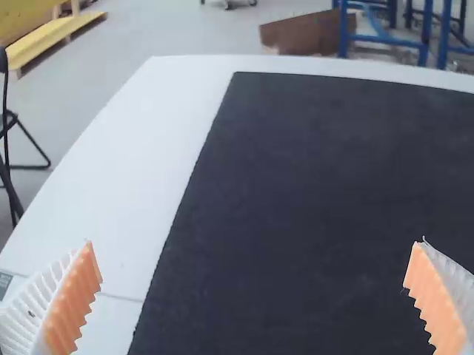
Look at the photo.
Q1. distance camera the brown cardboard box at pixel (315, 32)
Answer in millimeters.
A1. 2906 mm.

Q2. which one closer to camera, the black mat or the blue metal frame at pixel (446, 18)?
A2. The black mat.

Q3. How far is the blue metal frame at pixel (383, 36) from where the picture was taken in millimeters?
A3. 3041 mm.

